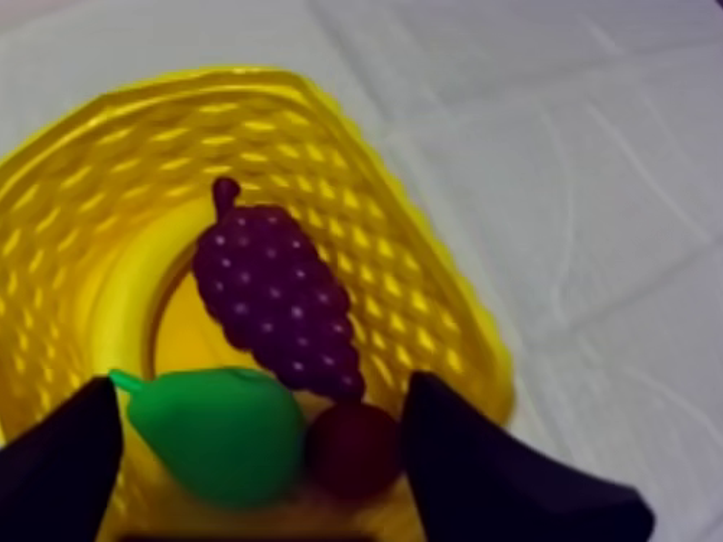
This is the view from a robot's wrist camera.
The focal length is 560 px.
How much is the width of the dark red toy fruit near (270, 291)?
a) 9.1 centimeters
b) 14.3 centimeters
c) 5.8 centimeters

c

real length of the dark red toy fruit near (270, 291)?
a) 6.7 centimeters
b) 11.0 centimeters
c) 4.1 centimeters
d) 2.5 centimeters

b

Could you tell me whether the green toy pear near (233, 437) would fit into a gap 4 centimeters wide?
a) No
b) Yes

a

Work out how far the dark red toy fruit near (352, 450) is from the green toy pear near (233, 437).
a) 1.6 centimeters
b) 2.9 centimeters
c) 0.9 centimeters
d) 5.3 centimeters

d

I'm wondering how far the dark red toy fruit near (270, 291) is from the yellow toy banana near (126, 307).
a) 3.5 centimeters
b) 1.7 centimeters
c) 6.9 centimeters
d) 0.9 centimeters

c

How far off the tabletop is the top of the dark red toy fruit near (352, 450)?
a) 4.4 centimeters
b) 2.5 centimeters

a

